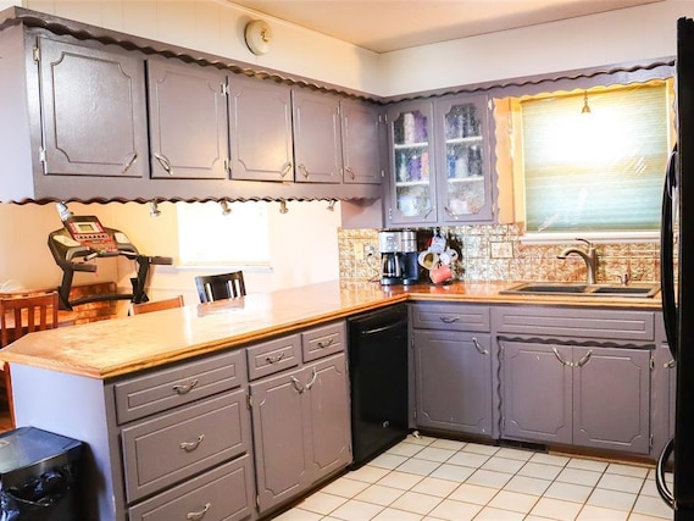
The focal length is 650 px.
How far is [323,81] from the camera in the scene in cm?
382

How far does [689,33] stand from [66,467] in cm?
218

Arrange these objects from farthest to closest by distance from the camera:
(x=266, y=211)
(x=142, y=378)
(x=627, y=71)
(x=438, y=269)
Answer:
(x=266, y=211)
(x=438, y=269)
(x=627, y=71)
(x=142, y=378)

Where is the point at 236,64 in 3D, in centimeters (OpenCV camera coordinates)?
(-54, -96, 318)

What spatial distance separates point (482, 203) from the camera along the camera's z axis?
3.95 metres

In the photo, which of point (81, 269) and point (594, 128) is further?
point (81, 269)

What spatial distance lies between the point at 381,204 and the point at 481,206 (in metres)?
0.69

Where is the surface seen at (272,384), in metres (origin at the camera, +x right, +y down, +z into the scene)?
(-0.33, 0.55, 2.86)

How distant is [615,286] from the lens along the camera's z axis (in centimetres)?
370

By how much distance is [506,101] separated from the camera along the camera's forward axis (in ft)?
13.2

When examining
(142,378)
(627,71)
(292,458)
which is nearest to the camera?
(142,378)

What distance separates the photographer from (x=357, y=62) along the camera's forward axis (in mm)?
4128

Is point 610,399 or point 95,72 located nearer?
point 95,72

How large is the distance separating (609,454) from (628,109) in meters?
1.97

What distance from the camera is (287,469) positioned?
2931 mm

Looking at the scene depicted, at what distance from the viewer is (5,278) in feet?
19.9

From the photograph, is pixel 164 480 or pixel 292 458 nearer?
pixel 164 480

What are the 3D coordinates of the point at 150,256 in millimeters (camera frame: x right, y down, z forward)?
(-1713, -32, 5710)

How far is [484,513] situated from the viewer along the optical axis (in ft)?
9.40

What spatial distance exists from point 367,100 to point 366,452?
7.11ft

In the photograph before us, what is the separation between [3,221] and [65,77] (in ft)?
13.4

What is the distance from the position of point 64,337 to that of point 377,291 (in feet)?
6.05

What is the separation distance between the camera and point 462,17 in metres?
3.62
